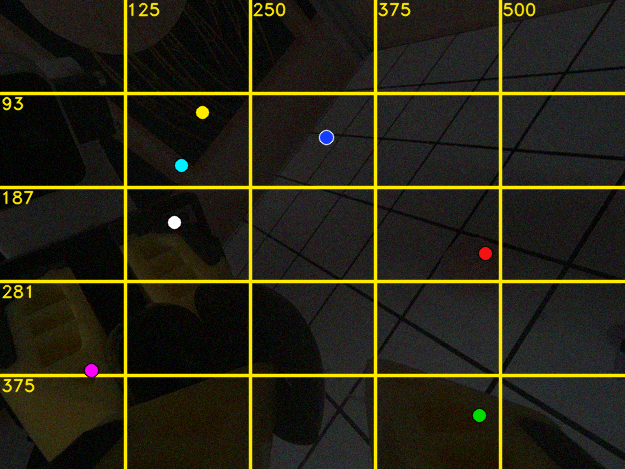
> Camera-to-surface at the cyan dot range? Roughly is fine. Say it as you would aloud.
sixty-eight centimetres
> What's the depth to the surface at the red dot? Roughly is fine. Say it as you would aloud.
thirty-two centimetres
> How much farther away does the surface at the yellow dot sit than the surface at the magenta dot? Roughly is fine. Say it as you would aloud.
fifty-eight centimetres
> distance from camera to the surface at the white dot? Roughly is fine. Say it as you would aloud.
fifteen centimetres
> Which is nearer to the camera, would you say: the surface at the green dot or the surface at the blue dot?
the surface at the green dot
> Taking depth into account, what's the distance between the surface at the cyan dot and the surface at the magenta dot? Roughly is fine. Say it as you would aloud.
sixty-three centimetres
